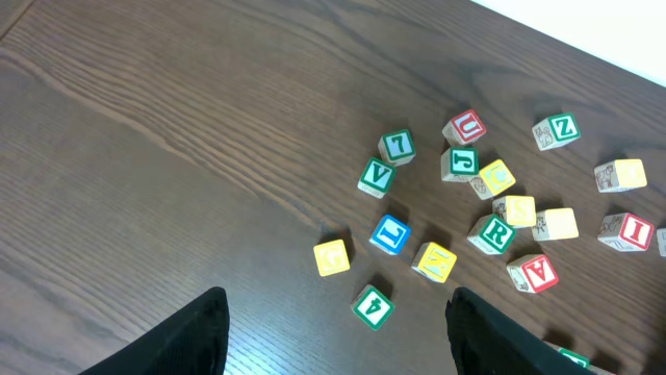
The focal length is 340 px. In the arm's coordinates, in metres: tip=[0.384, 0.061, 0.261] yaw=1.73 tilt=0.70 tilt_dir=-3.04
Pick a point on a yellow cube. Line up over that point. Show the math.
Yellow cube: at (331, 258)
Spot straight below the gripper: (322, 281)
Error right in the picture ≈ 0.009 m
Error up in the picture ≈ 0.022 m
Picture right, in the arm's axes = (cos(yaw), sin(yaw)) = (cos(1.73), sin(1.73)) = (-0.159, 0.987)
Picture up, in the arm's axes = (-sin(yaw), cos(yaw)) = (-0.987, -0.159)
Move = error right · picture right + error up · picture up = 0.009 · (-0.159, 0.987) + 0.022 · (-0.987, -0.159) = (-0.023, 0.005) m
Target = tip + move = (0.384, 0.061) + (-0.023, 0.005) = (0.361, 0.066) m
Distance to move = √((-0.023)² + 0.005²) = 0.024 m
Lined up before moving (within 0.02 m)? 0.024 ≥ 0.02, so no
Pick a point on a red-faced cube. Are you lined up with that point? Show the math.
Red-faced cube: at (463, 130)
Spot straight below the gripper: (322, 281)
Error right in the picture ≈ 0.149 m
Error up in the picture ≈ 0.157 m
Picture right, in the arm's axes = (cos(yaw), sin(yaw)) = (cos(1.73), sin(1.73)) = (-0.159, 0.987)
Picture up, in the arm's axes = (-sin(yaw), cos(yaw)) = (-0.987, -0.159)
Move = error right · picture right + error up · picture up = 0.149 · (-0.159, 0.987) + 0.157 · (-0.987, -0.159) = (-0.179, 0.122) m
Target = tip + move = (0.384, 0.061) + (-0.179, 0.122) = (0.205, 0.183) m
Distance to move = √((-0.179)² + 0.122²) = 0.217 m
Lined up (within 0.02 m)? 0.217 ≥ 0.02, so no
